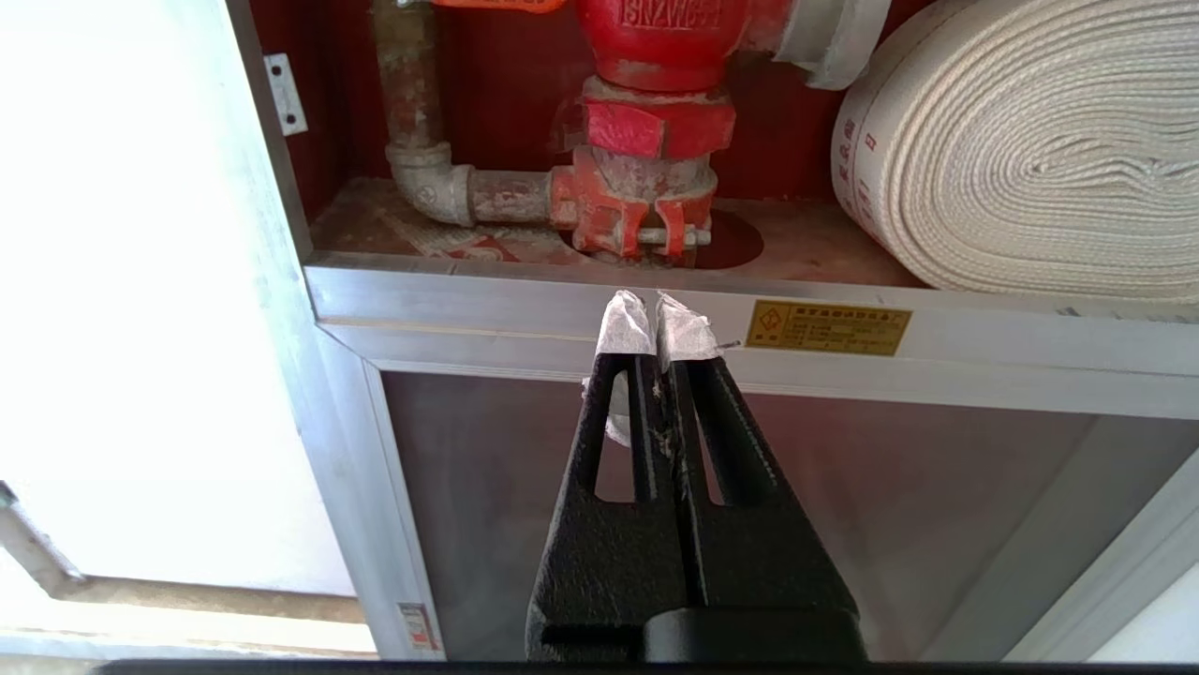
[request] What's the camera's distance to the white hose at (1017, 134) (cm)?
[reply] About 34.1 centimetres.
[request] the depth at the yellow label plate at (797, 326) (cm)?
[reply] 37.0 centimetres.
